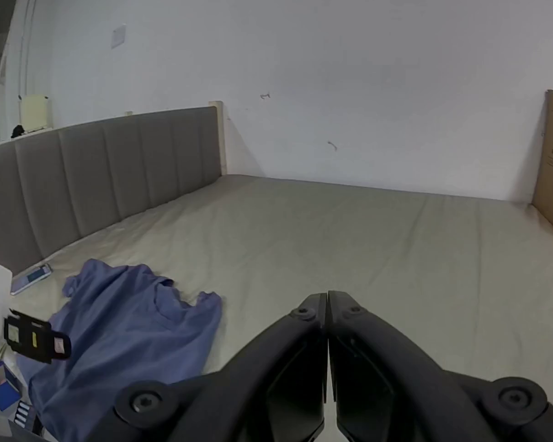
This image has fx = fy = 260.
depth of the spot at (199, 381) approx. 6.4 cm
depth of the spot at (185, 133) approx. 107.3 cm
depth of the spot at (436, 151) approx. 88.1 cm
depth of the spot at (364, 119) approx. 97.2 cm
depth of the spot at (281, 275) approx. 56.1 cm
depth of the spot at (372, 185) approx. 107.4 cm
